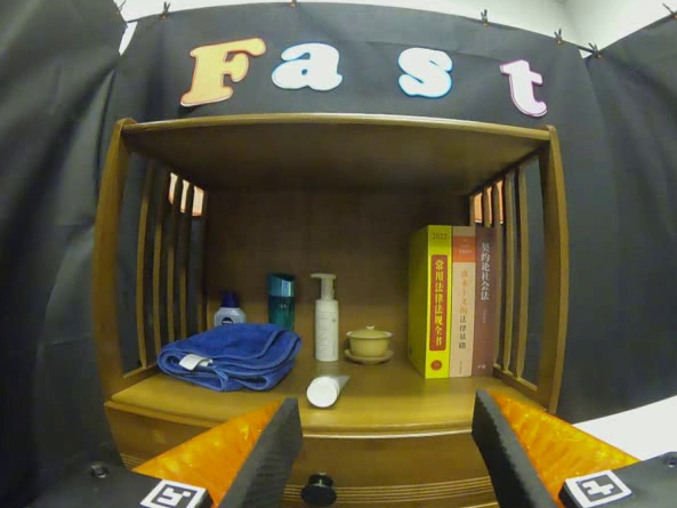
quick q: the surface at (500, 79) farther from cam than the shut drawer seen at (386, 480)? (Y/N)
Y
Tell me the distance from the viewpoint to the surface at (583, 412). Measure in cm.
119.8 centimetres
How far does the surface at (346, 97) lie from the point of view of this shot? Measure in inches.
54.2 inches
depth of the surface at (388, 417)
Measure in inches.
17.0 inches
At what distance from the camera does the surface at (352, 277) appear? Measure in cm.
83.3 centimetres
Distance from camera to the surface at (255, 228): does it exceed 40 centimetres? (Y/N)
Y
